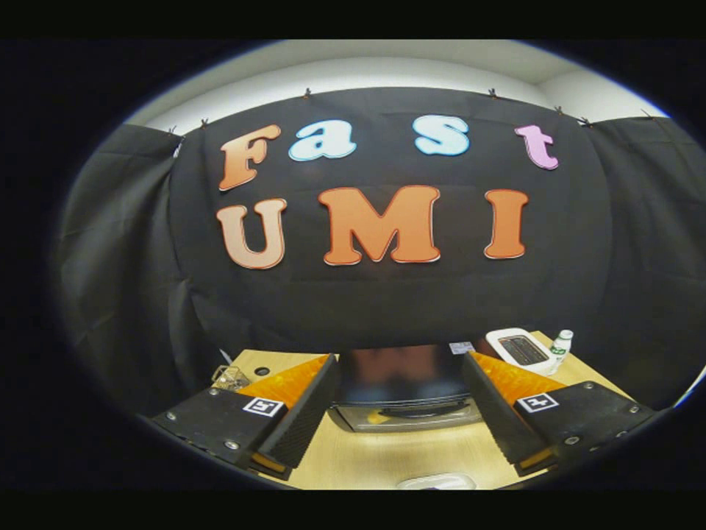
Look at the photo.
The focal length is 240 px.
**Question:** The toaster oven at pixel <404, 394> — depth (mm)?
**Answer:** 386

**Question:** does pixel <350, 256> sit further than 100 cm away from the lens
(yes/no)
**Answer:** no

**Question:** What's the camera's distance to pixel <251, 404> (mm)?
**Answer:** 80

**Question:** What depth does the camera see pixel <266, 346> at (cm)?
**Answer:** 98.0

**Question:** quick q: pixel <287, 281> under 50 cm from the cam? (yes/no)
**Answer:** no

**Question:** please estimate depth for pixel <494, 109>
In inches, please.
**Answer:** 23.7

